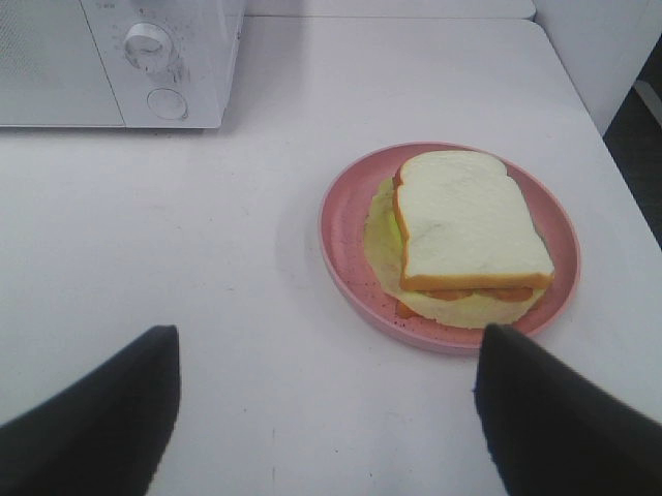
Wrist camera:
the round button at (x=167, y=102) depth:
48.6 cm
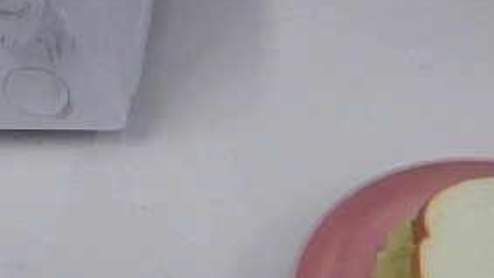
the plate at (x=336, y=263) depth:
46.2 cm
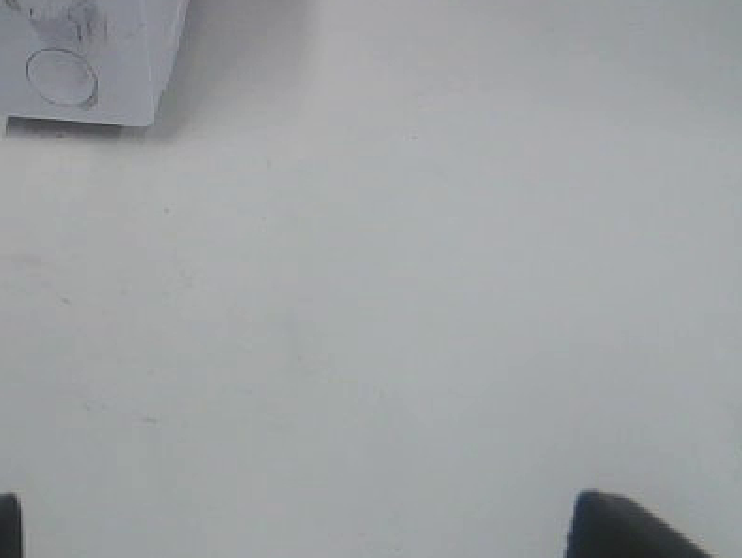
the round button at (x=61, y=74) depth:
49.2 cm
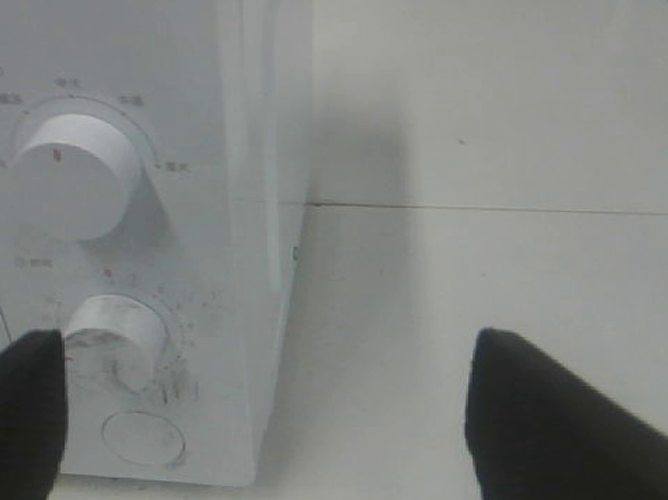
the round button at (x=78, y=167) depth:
20.7 cm
